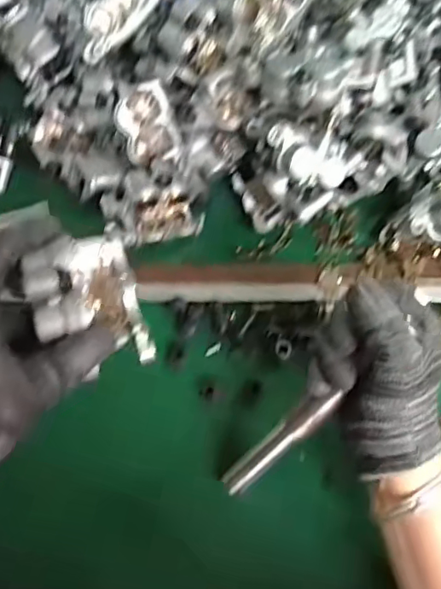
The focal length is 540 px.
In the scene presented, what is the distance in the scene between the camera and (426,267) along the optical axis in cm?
49.5

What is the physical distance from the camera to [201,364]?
0.470 meters

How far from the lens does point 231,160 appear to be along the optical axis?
550 mm

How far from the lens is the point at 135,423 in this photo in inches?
20.12

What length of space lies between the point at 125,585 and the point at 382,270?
360 mm

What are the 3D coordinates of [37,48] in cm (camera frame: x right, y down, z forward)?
(-21.1, -28.5, 63.4)

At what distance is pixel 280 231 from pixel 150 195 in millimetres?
129

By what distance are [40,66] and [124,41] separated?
0.527ft

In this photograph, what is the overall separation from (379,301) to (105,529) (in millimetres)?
333

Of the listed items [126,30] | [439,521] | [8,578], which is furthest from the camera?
[126,30]

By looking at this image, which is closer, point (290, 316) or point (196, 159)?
point (290, 316)

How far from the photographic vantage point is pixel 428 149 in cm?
49.7

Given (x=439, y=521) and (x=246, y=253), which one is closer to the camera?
(x=439, y=521)

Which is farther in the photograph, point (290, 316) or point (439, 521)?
point (290, 316)

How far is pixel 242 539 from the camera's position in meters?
0.488

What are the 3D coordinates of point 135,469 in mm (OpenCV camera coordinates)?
(-79, 162, 503)

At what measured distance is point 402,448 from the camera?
0.314 metres

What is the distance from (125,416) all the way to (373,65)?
37.4cm

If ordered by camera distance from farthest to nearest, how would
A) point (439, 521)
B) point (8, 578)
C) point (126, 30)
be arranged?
point (126, 30) → point (8, 578) → point (439, 521)

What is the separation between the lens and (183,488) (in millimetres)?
501

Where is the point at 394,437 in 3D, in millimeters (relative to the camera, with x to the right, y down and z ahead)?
(100, 82, 312)

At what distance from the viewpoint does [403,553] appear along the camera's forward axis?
32.4 cm

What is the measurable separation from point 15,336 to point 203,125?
0.294 meters
